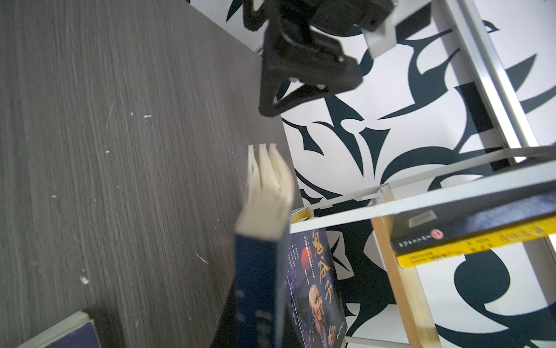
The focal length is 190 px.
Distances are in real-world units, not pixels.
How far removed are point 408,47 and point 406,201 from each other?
0.408 metres

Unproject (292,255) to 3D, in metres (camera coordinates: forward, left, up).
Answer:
(0.308, -0.043, -0.117)

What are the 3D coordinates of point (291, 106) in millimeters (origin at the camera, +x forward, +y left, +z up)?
(160, -21, 53)

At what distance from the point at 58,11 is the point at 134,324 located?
1.021ft

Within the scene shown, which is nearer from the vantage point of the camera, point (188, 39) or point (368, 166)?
point (188, 39)

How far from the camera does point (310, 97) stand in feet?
0.474

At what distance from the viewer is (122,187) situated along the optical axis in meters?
0.209

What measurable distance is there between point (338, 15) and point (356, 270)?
53.7 cm

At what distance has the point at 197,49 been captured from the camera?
14.16 inches

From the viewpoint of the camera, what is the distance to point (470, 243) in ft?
0.565

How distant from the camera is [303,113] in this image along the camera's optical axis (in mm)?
562

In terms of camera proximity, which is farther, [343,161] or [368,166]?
[343,161]

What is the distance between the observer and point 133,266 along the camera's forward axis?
0.649 feet

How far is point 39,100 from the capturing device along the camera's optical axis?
0.577 ft

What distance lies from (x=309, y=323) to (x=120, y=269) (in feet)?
0.660

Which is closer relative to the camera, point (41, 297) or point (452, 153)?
point (41, 297)

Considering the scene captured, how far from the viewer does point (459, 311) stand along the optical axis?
0.392m
